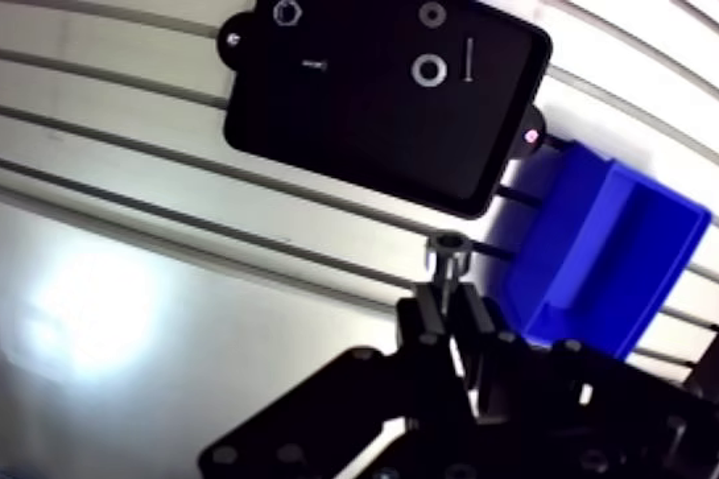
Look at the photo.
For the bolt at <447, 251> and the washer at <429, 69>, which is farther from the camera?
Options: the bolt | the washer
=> the washer
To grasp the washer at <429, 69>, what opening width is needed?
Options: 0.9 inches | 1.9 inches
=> 0.9 inches
